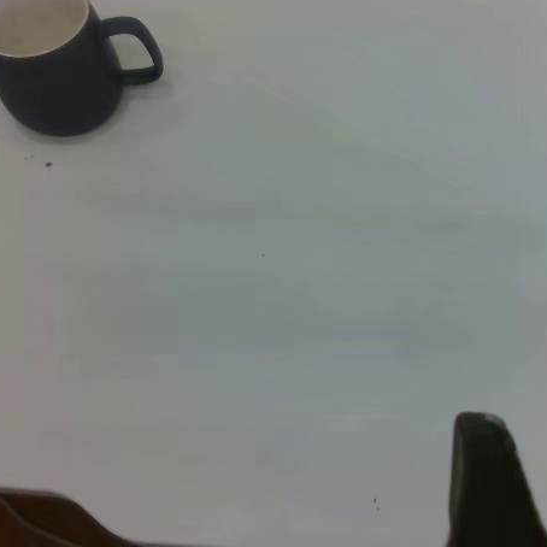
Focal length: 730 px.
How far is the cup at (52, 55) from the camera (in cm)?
55.8
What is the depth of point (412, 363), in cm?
48.1
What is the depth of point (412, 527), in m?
0.434
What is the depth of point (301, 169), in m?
0.554
